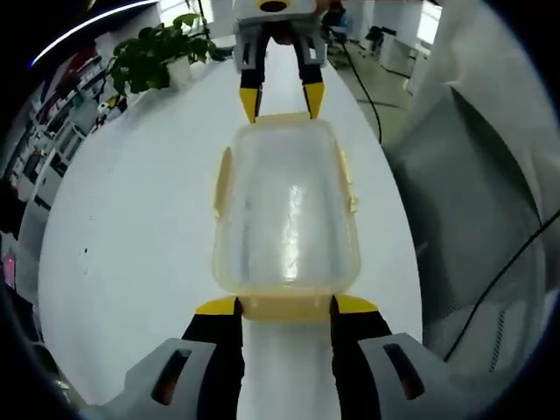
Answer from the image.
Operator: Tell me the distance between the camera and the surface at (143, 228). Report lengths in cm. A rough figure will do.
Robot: 23 cm
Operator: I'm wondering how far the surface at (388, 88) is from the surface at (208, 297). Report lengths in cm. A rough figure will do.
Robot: 292 cm
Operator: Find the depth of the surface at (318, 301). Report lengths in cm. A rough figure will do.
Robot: 11 cm
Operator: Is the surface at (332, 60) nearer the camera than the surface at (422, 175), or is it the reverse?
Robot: the surface at (422, 175)
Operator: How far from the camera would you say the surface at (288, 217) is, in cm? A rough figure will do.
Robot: 20 cm
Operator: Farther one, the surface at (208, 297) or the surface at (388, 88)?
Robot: the surface at (388, 88)
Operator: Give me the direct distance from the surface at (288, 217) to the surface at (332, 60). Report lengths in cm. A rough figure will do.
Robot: 317 cm
